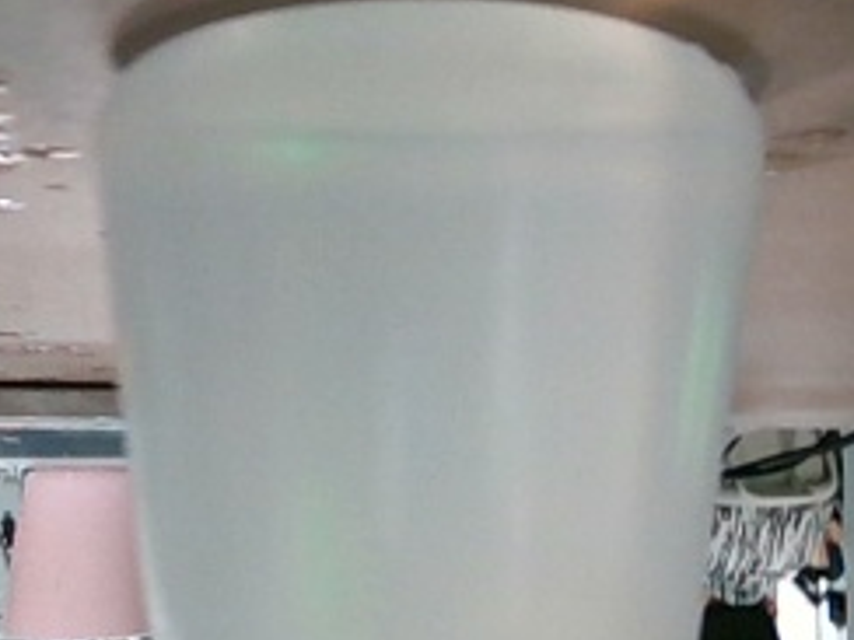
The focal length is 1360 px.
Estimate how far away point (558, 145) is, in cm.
12.4
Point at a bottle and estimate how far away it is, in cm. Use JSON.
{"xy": [418, 554], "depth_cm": 12.4}
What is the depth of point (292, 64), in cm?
12.4
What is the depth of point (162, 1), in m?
0.121
